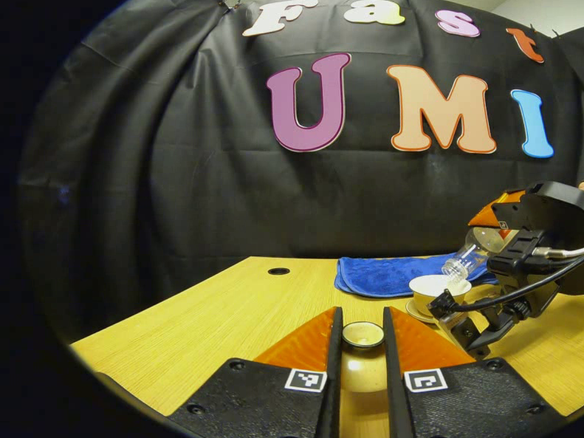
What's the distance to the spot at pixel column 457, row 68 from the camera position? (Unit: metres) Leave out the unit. 0.469
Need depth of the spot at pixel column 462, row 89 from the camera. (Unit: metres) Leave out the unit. 0.472
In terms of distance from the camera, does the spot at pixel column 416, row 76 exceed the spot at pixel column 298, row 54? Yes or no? no
